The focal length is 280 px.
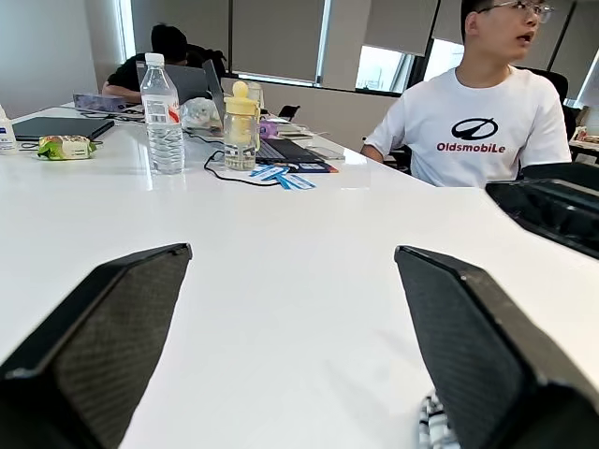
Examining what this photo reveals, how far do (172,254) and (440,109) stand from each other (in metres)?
1.10

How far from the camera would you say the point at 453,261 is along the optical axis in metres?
0.07

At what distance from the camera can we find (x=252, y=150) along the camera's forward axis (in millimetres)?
751

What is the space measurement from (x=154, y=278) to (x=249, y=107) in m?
0.72

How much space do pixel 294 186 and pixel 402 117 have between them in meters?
0.64

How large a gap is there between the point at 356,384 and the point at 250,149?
26.25 inches

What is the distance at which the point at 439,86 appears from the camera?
959 millimetres

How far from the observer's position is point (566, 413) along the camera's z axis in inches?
1.70

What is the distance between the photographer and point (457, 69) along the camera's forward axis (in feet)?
3.06

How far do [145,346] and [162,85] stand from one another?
2.189ft

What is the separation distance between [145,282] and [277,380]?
6.63 inches

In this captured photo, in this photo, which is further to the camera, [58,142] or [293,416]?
[58,142]

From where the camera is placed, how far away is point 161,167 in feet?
2.15

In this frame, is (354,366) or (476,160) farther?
(476,160)

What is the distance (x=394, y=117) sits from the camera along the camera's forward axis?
1064 millimetres

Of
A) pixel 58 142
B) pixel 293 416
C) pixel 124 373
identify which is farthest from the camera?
pixel 58 142

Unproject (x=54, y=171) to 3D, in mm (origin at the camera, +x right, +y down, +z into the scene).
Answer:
(-523, -147, 597)

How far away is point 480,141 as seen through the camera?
932mm

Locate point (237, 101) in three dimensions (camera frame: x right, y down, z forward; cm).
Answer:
(-15.8, -33.9, 68.9)

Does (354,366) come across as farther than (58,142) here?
No

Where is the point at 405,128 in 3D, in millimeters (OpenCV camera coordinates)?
(381, -413, 1042)

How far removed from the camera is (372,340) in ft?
0.83

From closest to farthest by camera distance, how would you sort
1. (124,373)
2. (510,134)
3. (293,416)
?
(124,373) < (293,416) < (510,134)
